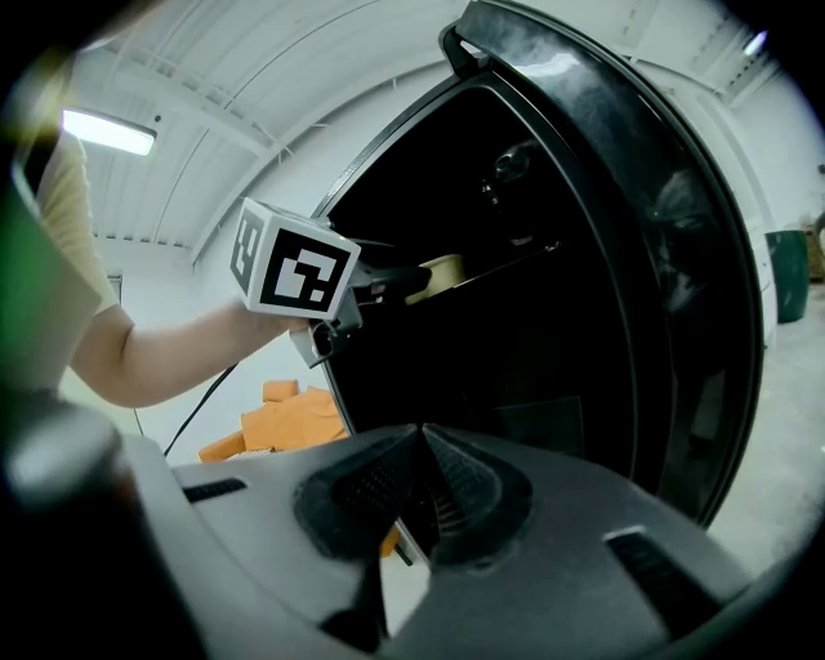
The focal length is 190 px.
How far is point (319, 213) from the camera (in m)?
0.21
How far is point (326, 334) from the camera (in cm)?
20.3
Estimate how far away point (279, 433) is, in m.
0.94
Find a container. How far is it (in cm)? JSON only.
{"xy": [442, 270], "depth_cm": 24.1}
